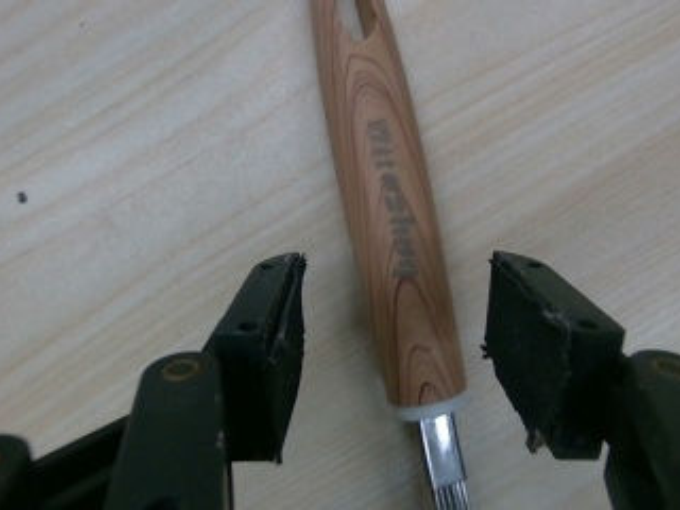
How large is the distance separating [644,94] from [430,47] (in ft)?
0.205

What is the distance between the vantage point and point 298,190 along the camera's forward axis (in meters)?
0.130

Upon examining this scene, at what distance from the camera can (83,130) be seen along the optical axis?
0.418ft

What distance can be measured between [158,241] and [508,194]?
0.326 ft

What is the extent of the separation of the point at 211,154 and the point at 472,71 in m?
0.076

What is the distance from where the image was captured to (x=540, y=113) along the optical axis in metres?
0.127

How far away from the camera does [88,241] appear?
0.129m

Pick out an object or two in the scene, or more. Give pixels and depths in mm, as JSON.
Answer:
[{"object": "whisk handle", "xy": [392, 213], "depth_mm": 116}]

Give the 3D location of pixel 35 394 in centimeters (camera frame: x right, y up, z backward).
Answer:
(-8.5, -3.9, -13.1)

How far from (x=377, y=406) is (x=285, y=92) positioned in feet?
0.305

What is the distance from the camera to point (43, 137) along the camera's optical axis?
12.7cm

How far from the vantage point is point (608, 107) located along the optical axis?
0.415 ft

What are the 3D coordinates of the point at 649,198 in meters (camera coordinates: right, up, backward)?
(0.090, 0.016, -0.130)

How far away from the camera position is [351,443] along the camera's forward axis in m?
0.132

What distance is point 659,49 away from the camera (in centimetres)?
12.4
